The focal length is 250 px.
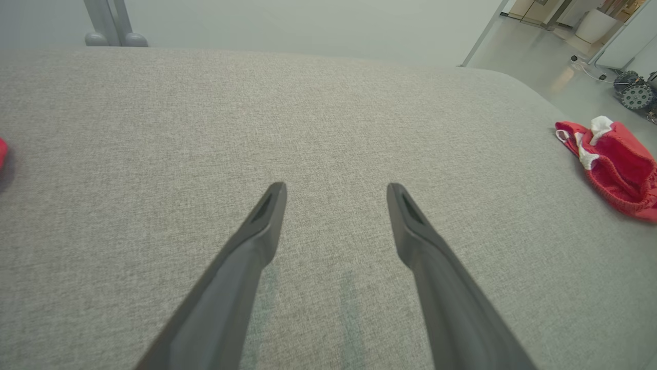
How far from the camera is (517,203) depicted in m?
0.231

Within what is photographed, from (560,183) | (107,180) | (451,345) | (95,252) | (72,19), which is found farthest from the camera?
(72,19)

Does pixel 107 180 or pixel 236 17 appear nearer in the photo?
pixel 107 180

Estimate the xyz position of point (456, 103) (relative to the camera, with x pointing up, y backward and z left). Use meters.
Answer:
(0.100, -0.331, -0.172)

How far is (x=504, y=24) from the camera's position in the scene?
2618 millimetres

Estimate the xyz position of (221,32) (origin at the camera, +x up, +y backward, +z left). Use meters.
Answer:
(0.314, -0.530, 0.229)

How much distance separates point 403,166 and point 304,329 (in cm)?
14.9

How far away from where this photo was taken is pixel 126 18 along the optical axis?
0.453 metres

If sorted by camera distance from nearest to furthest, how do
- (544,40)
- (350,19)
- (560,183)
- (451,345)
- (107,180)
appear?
(451,345) → (107,180) → (560,183) → (350,19) → (544,40)

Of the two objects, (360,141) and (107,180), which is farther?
(360,141)

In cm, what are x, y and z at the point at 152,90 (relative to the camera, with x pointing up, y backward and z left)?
(7.5, -21.1, 15.1)

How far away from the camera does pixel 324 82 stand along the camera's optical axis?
0.926 feet

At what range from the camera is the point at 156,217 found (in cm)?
14.4

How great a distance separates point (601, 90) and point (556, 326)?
2922 millimetres

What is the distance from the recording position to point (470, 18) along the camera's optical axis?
694mm

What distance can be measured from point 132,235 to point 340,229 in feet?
0.398

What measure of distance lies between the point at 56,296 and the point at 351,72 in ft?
1.058

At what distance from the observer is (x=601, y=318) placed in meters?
0.196

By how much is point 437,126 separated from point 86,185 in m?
0.304

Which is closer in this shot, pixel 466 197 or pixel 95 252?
pixel 95 252

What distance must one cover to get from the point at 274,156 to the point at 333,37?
54.7 cm

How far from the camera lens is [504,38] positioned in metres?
2.354

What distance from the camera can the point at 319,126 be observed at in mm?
226
